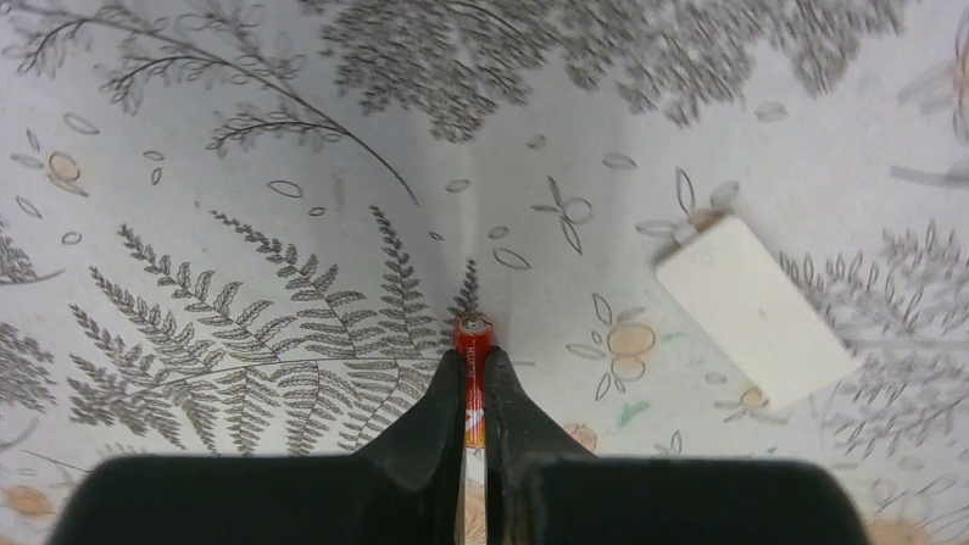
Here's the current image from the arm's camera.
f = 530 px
Q: Euclidean distance, fingertips → the red-orange battery at 473,329?
A: 0.010 meters
